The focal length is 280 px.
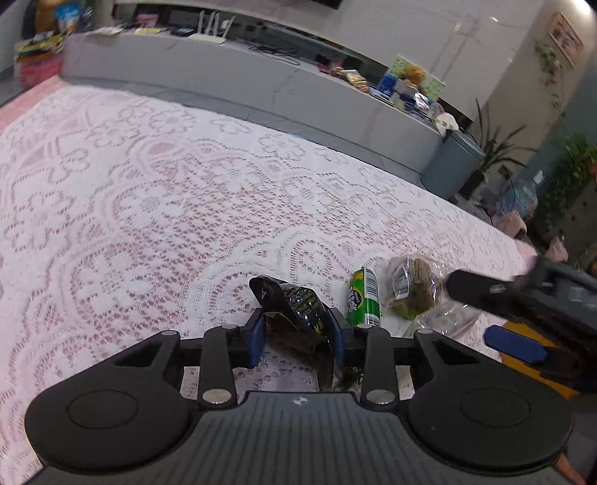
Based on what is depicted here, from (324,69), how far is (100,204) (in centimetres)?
158.8

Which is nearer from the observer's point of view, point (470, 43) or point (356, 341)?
point (356, 341)

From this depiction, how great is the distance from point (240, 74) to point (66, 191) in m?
1.37

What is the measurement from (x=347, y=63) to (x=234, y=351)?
1808mm

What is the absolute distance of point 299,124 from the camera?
4.705ft

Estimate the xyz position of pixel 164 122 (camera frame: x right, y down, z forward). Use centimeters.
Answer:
(-16.0, -15.1, 27.8)

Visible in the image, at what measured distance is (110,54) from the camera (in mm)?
1015

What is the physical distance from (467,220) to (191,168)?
1.409 feet

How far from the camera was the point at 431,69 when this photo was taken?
1.34 meters

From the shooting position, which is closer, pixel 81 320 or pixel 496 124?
pixel 81 320

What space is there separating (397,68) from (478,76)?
1.992ft

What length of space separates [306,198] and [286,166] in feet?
0.18

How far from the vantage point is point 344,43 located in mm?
1284

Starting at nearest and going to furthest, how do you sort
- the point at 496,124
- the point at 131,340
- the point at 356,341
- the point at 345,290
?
1. the point at 356,341
2. the point at 131,340
3. the point at 345,290
4. the point at 496,124

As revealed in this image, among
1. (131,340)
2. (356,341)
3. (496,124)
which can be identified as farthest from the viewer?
(496,124)

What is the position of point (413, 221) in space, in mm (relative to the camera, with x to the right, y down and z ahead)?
(144, -36, 330)

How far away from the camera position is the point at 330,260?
230mm

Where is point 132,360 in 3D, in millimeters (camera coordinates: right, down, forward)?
(-54, 36, 73)

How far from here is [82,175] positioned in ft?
0.60

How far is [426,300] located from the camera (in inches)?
7.66

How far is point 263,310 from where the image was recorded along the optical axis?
13.2 cm

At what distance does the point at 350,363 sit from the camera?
0.319ft

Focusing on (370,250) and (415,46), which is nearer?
(370,250)
